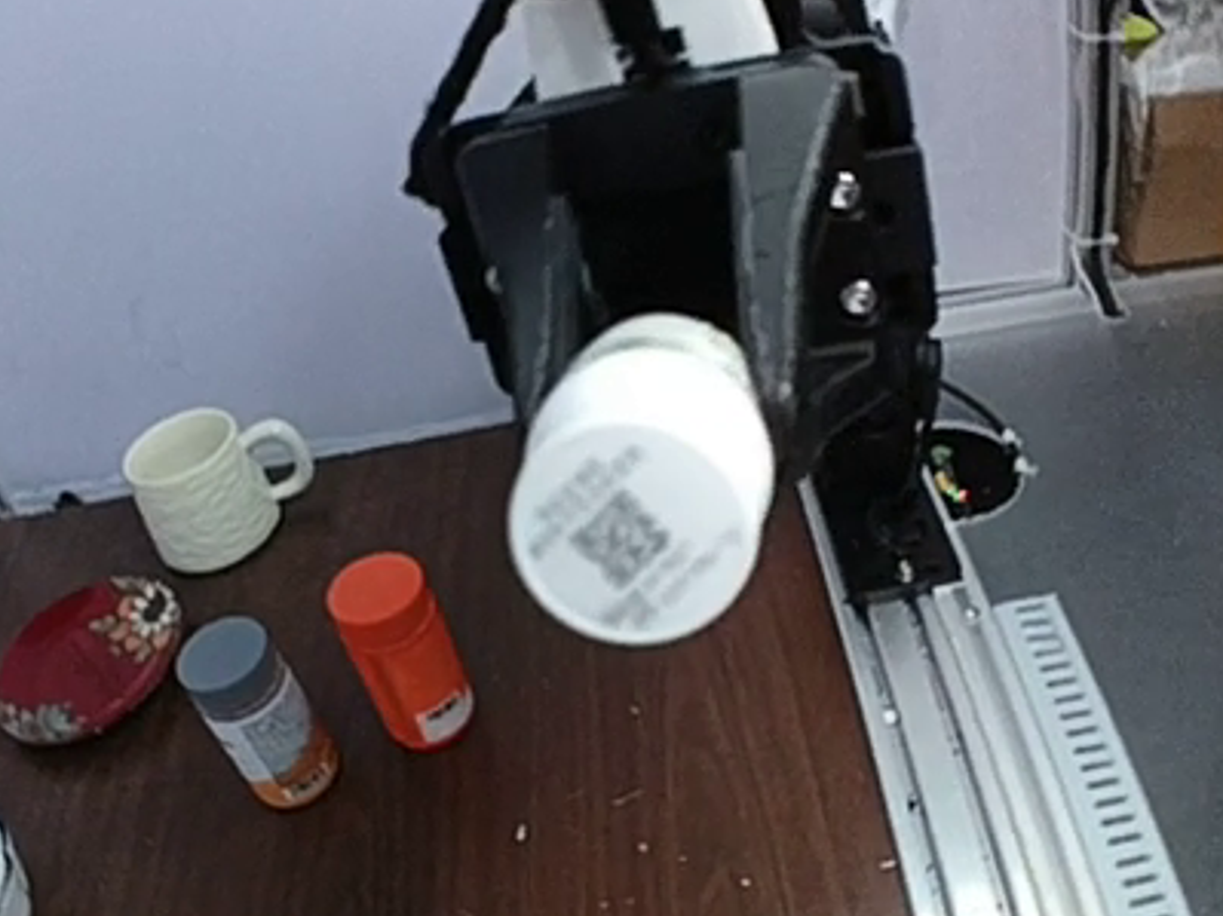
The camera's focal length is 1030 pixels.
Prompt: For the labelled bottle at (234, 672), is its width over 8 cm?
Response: no

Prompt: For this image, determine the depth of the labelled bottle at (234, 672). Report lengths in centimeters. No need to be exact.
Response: About 49 cm from the camera.

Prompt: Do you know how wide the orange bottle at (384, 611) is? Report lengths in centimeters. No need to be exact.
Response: 5 cm

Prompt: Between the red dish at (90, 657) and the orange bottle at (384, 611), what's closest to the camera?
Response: Pretty sure it's the orange bottle.

